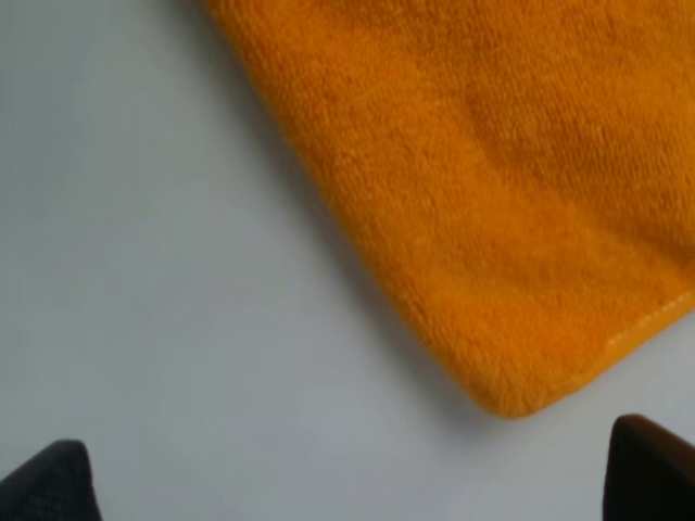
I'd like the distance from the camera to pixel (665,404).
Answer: 20.5 cm
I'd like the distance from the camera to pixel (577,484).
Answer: 21.3 cm
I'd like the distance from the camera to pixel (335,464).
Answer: 19.6 cm
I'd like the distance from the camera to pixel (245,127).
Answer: 15.4 cm
